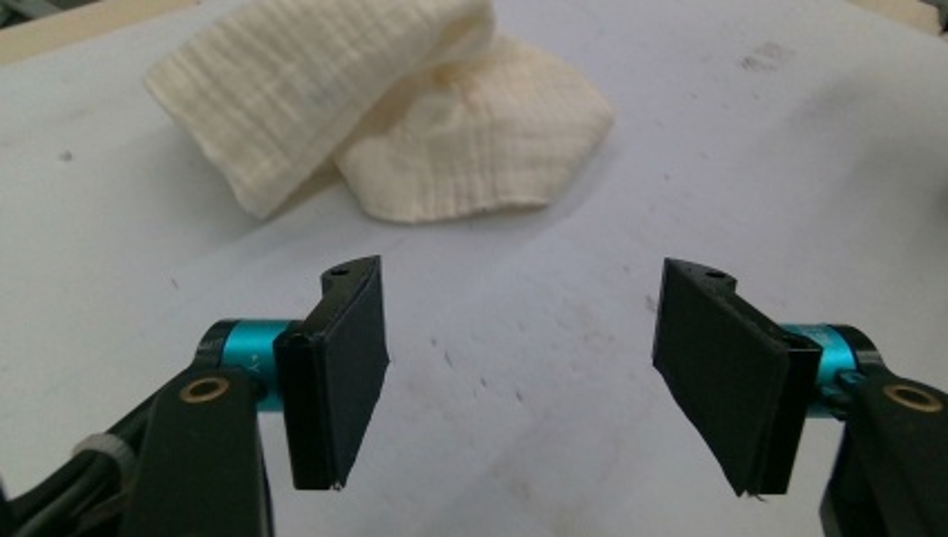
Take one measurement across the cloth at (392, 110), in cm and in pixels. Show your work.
True size ≈ 20.5 cm
Edges: (168, 110), (611, 110)
Size in the image = 611 − 168 = 443 px
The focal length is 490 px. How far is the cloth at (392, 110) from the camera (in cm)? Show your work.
Distance = focal length × true size / size in the image = 490 × 20.5 / 443 = 22.7 cm
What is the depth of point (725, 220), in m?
0.243
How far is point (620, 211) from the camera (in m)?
0.240
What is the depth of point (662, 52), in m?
0.329
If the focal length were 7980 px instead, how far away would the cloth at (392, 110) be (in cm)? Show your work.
Distance = focal length × true size / size in the image = 7980 × 20.5 / 443 = 369.3 cm
